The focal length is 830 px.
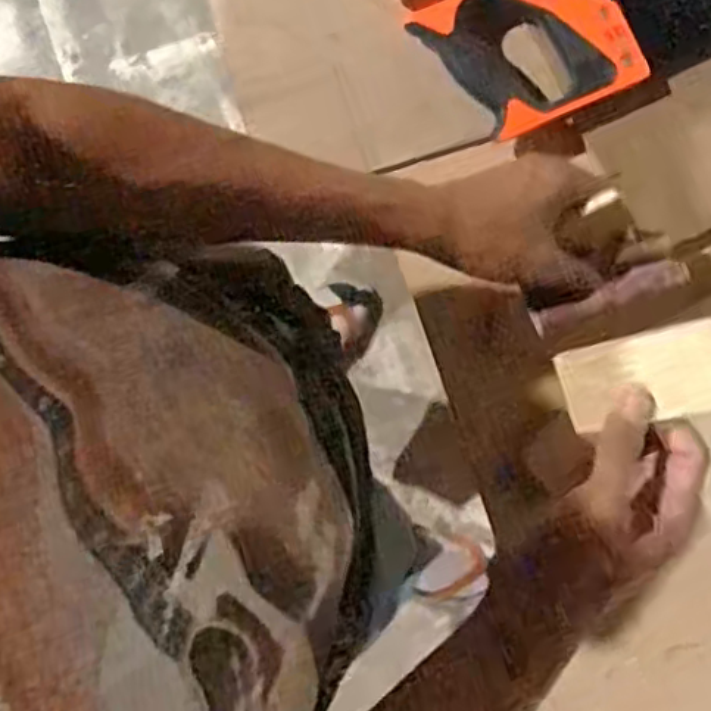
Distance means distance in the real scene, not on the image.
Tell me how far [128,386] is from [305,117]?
0.331 meters

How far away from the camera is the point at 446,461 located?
1.341 m

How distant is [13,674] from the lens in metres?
0.251

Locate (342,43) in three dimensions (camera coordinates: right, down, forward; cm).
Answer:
(-1.0, -23.8, 59.4)

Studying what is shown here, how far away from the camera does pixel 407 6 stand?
21.85 inches

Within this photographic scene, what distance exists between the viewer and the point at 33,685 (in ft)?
0.844

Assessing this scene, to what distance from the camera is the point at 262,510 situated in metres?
0.374

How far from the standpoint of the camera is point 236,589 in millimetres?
345

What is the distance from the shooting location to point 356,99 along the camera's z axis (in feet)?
1.970

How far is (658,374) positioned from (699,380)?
20mm

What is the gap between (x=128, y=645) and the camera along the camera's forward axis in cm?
29.2

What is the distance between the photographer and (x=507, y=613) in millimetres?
437

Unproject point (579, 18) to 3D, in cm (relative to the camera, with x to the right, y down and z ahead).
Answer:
(15.8, -23.8, 53.8)

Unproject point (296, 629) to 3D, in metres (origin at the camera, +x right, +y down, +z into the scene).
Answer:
(-0.022, 0.102, 0.372)
